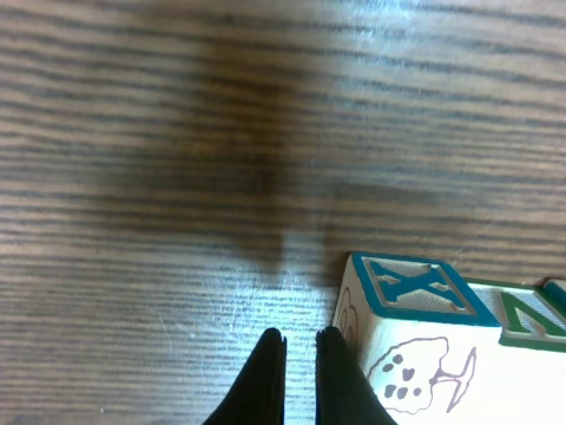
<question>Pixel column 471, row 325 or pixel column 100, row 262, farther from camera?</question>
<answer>pixel column 100, row 262</answer>
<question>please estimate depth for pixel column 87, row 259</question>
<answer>10.7 cm</answer>
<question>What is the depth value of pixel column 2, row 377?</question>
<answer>12.2 cm</answer>
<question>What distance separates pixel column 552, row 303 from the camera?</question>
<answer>10.4 cm</answer>
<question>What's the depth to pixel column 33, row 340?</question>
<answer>11.7 cm</answer>
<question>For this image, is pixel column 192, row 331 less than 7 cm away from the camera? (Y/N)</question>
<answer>N</answer>
